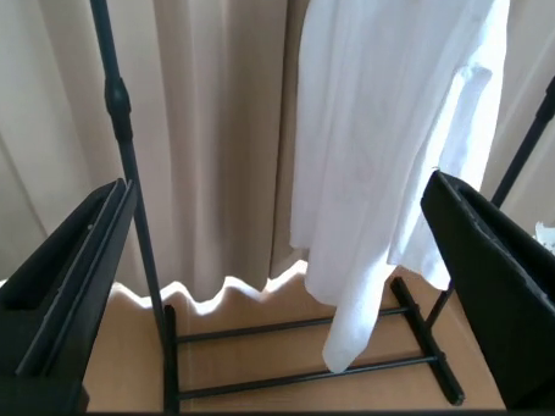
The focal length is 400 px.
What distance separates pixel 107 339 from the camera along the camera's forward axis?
1.156 metres

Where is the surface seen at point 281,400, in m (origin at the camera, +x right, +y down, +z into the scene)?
(0.008, 0.515, 1.061)

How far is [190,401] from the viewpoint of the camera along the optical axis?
103.4 cm

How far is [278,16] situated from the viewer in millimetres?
782

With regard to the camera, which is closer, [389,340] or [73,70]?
[73,70]

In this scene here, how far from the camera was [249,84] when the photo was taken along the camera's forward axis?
86.8cm

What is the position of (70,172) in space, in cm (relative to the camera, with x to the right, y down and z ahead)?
(-51.3, -8.8, 94.3)

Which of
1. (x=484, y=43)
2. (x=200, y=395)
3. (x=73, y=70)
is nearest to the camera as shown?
(x=484, y=43)

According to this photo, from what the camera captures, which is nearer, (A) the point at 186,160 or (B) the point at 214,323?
(A) the point at 186,160

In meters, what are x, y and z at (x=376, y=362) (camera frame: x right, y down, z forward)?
(0.283, 0.447, 1.166)

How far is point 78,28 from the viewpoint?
74.0 cm

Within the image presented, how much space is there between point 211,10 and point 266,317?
0.892 m

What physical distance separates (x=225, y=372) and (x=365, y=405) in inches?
15.29

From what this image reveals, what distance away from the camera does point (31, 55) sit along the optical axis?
0.746 meters

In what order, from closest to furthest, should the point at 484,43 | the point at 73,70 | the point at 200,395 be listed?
the point at 484,43 → the point at 73,70 → the point at 200,395

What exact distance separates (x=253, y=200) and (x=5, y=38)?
0.659 meters

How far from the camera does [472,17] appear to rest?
43.9 centimetres

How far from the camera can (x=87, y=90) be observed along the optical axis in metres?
0.818

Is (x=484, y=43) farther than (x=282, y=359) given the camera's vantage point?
No

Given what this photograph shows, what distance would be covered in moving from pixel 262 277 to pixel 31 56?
876mm

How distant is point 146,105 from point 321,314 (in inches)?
32.60

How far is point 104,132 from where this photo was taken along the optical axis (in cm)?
88.9

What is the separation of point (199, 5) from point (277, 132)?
32.8 cm
